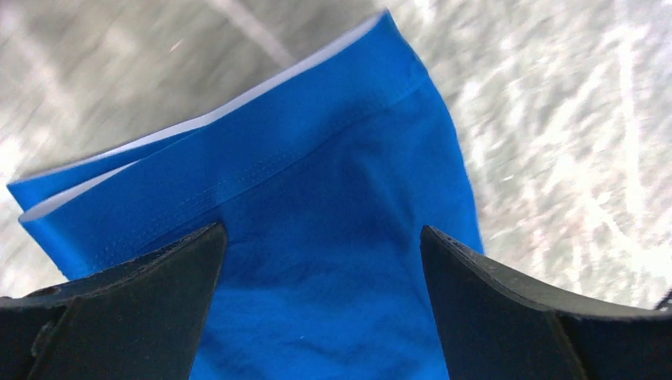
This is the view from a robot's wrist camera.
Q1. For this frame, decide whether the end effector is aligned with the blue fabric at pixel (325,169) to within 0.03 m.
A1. Yes

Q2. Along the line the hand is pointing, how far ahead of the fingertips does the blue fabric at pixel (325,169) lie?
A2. 2.5 cm

